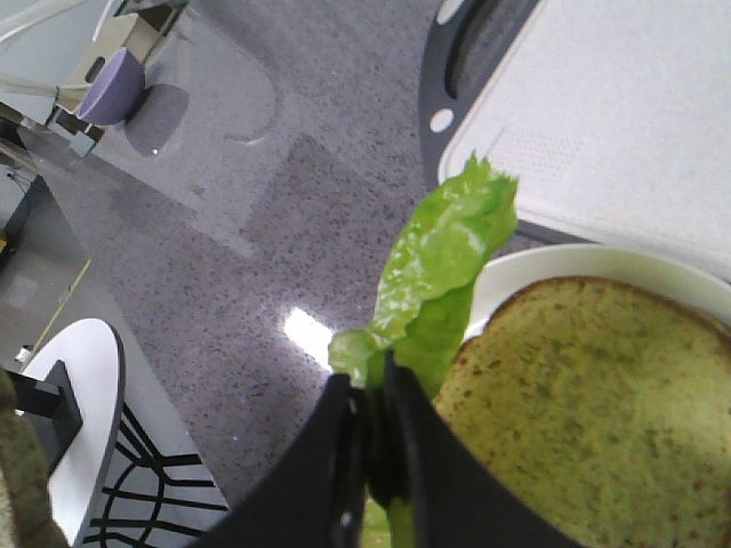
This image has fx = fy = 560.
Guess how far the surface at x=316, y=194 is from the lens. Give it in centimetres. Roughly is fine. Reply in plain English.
Looks like 40 centimetres.
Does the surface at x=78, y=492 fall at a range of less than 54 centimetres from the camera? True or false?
false
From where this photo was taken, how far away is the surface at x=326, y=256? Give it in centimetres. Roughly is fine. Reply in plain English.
The depth is 36 centimetres.
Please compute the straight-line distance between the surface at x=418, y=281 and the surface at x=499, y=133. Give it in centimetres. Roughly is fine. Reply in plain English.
I get 19 centimetres.
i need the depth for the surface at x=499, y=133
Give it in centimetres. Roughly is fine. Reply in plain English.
Close to 30 centimetres.
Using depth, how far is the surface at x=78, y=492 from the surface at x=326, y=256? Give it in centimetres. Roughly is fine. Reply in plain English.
My estimate is 59 centimetres.
